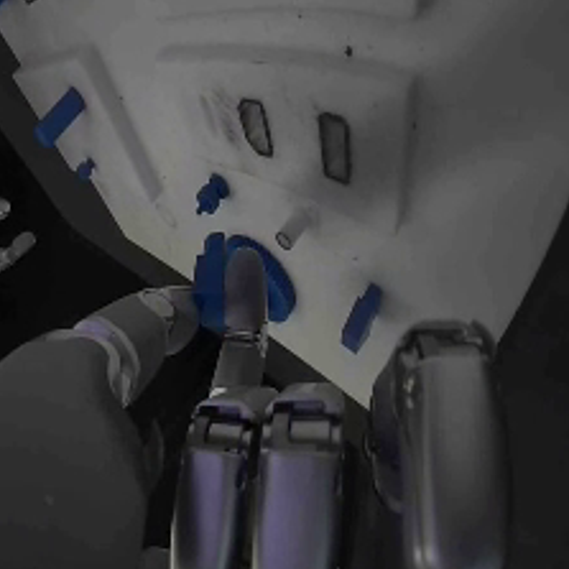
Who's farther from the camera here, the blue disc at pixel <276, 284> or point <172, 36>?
blue disc at pixel <276, 284>
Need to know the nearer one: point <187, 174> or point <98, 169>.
point <187, 174>
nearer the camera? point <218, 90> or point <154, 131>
point <218, 90>
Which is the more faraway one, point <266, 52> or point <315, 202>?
point <315, 202>
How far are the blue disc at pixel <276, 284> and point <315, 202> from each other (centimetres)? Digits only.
7
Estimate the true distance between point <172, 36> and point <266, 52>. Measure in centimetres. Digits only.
5
